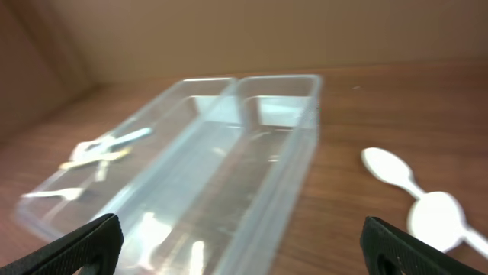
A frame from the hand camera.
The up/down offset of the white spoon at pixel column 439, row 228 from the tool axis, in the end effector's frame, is 10.5 centimetres down.
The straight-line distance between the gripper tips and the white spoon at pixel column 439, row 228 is 23.9 centimetres.
